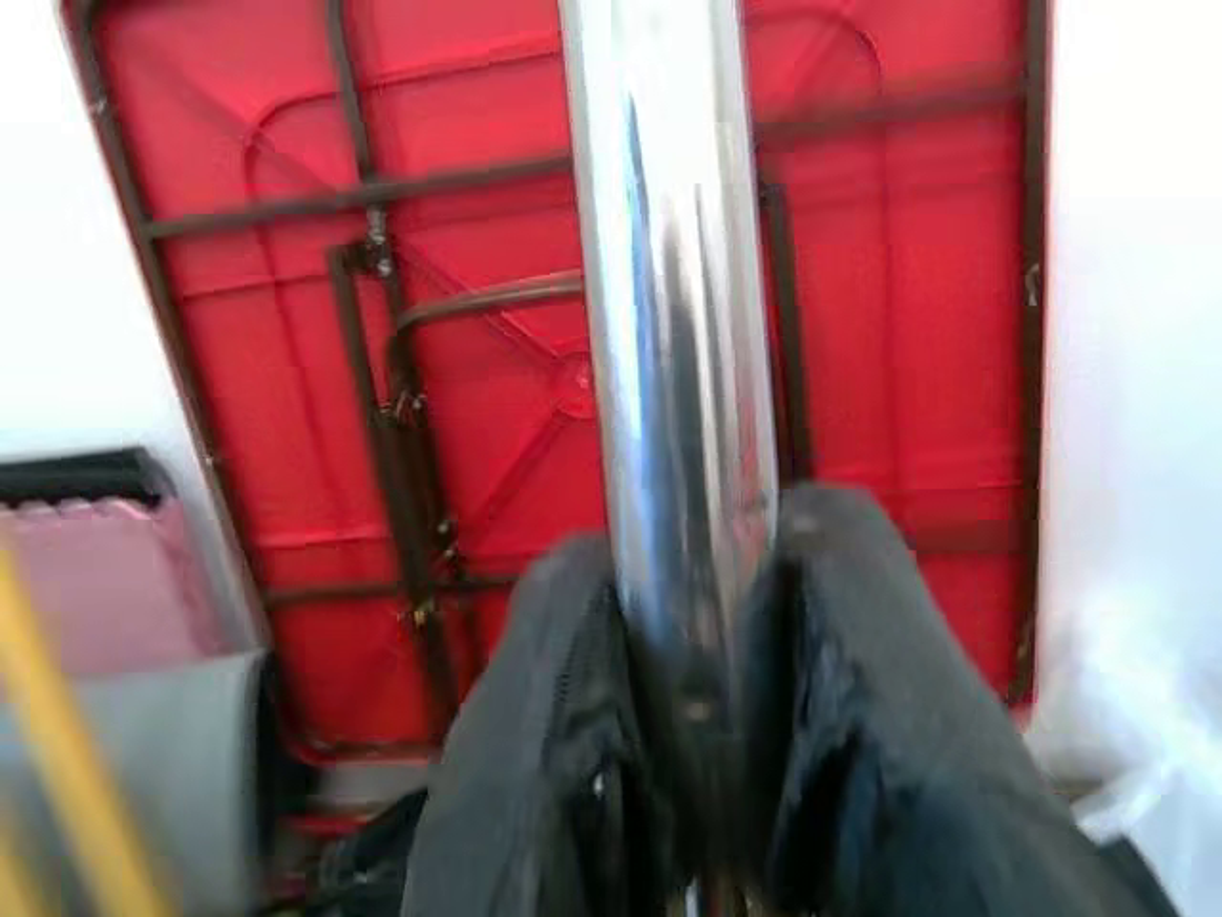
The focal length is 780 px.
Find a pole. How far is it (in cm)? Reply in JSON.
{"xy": [663, 167], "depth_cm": 6.8}
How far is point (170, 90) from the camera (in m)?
0.782
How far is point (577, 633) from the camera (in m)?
0.069
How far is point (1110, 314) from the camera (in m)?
0.782
